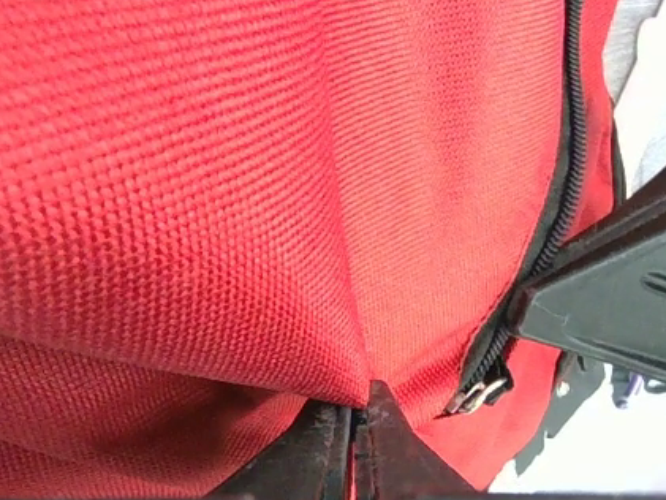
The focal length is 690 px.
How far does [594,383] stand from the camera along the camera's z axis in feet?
1.60

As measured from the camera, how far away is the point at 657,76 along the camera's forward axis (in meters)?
0.55

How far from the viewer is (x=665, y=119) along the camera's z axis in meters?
0.60

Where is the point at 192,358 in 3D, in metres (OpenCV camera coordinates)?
(-0.020, 0.016, 0.097)

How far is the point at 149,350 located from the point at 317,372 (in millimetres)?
30

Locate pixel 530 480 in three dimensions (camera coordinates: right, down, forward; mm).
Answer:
(123, 144, 412)

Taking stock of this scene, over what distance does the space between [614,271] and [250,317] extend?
10.2cm

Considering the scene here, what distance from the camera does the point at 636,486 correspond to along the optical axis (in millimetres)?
573

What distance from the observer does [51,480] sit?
0.12 meters

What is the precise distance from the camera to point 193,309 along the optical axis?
0.09 m

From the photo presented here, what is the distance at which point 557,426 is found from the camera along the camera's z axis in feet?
1.45

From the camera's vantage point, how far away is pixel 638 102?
520 mm

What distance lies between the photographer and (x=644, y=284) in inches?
6.52

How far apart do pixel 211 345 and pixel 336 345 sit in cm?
2.4

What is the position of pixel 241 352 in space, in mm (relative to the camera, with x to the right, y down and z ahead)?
(-13, 15, 101)

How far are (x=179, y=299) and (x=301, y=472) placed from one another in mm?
28
